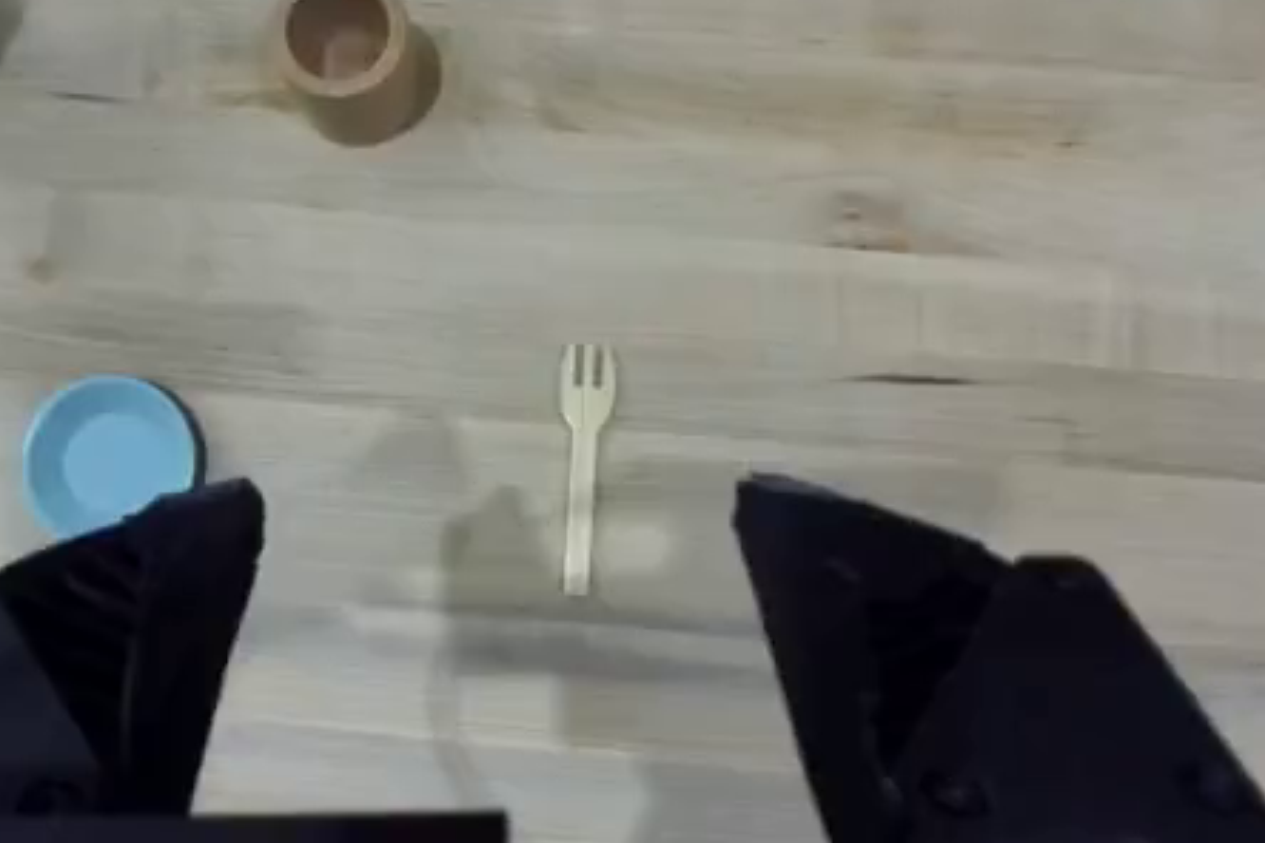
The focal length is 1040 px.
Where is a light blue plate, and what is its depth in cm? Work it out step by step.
Location: (115, 451)
Opposite edges: (25, 483), (187, 411)
Size in the image = √((187 - 25)² + (483 - 411)²) = 177 px
True size ≈ 8.0 cm
Depth = focal length · true size / size in the image = 1040 · 8.0 / 177 = 47.0 cm
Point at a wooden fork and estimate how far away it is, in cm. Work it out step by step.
Location: (588, 371)
Opposite edges: (586, 346), (586, 590)
Size in the image = 590 - 346 = 244 px
True size ≈ 11.1 cm
Depth = focal length · true size / size in the image = 1040 · 11.1 / 244 = 47.3 cm
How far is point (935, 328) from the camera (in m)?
0.473
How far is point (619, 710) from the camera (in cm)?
46.4
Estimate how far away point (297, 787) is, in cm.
46.7
